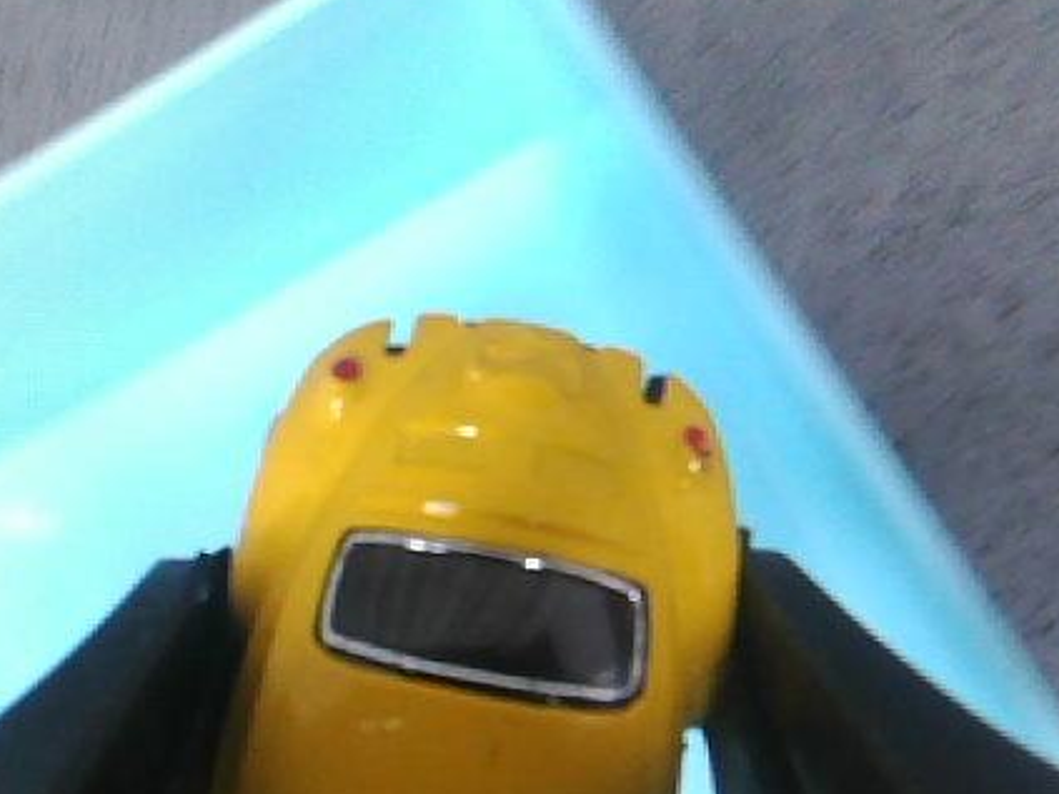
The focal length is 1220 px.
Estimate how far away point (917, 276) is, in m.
0.293
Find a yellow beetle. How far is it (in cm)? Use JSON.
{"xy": [484, 564], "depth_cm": 10.0}
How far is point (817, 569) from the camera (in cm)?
28.1
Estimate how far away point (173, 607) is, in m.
0.106
